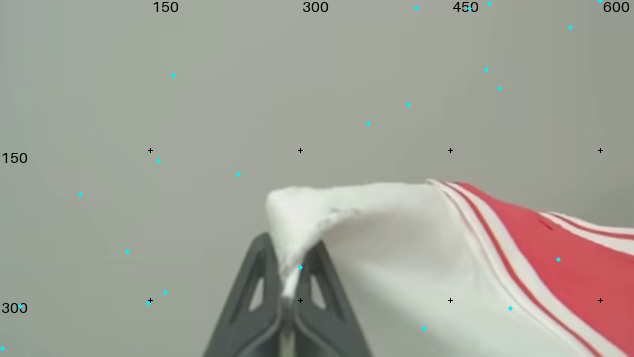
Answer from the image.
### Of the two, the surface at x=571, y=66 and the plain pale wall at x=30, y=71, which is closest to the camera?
The plain pale wall at x=30, y=71

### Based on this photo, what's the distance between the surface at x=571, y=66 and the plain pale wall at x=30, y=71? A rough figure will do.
508 millimeters

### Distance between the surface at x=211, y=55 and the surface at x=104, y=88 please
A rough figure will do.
94 millimeters

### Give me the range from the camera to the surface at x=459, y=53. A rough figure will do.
482 millimeters

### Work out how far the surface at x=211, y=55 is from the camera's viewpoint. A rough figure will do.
416 millimeters

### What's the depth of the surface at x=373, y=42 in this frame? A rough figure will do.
455 millimeters

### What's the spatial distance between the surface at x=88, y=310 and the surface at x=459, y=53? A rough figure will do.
432 millimeters

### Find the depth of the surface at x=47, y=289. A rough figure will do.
429 millimeters

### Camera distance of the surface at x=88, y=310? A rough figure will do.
446 millimeters

